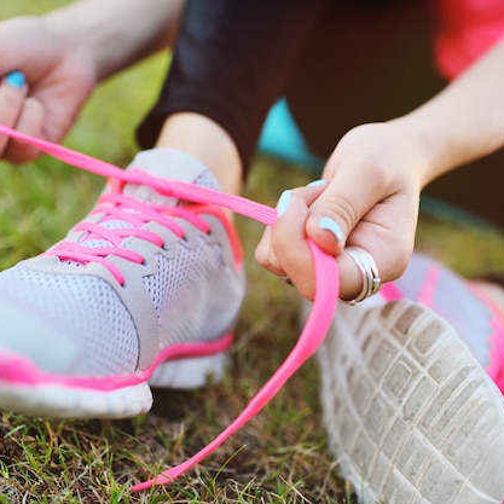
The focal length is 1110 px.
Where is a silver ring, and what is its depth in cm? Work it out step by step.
Position in the image: (366, 273)
Edge pixels: (359, 247), (366, 296)
Size in the image = sqrt((366 - 359)^2 + (296 - 247)^2) = 49 px
Physical size: about 3.1 cm
Distance from the camera = focal length * physical size / size in the image = 1110 * 3.1 / 49 = 70.2 cm
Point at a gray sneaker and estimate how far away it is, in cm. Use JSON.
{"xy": [94, 308], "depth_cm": 68.4}
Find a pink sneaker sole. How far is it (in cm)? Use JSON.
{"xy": [48, 388], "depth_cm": 62.0}
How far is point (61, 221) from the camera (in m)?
1.001
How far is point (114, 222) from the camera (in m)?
0.780
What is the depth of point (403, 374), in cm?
75.1
